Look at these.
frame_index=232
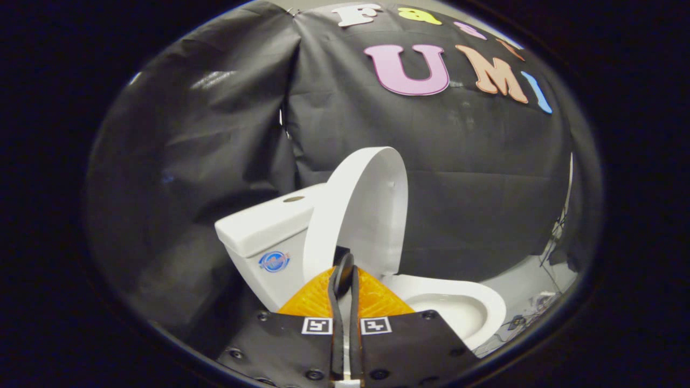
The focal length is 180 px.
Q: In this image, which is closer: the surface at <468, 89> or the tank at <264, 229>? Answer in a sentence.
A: The tank at <264, 229> is the nearer one.
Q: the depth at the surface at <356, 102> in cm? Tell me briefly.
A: Roughly 52.1 cm from the viewpoint.
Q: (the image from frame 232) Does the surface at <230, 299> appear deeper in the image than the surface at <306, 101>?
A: no
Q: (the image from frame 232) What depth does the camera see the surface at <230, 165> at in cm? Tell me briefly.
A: 33.6 cm from the camera.
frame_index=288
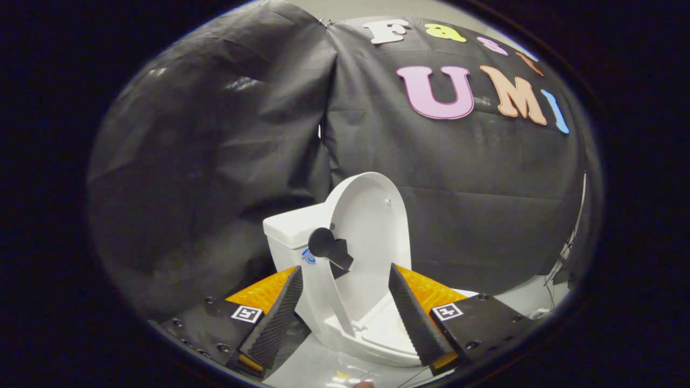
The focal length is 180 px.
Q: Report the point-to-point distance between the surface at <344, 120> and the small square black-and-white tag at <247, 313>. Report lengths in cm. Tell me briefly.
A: About 75.3 cm apart.
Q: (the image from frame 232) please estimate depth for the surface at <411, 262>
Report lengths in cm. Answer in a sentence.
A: That's 61.2 cm.
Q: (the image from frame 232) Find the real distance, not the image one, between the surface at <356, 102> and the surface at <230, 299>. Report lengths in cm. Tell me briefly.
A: About 75.9 cm apart.
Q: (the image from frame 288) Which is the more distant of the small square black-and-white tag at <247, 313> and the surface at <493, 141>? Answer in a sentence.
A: The more distant is the surface at <493, 141>.
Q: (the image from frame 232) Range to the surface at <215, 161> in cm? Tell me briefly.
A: Close to 30.1 cm.
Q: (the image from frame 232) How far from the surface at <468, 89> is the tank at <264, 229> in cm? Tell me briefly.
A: Best guess: 73.0 cm.
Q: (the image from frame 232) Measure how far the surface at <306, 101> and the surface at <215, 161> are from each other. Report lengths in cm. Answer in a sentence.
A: It comes to 44.2 cm.
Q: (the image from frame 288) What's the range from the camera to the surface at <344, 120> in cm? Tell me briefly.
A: Maybe 66.5 cm.
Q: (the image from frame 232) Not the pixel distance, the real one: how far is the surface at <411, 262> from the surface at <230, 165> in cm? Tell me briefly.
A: approx 68.8 cm
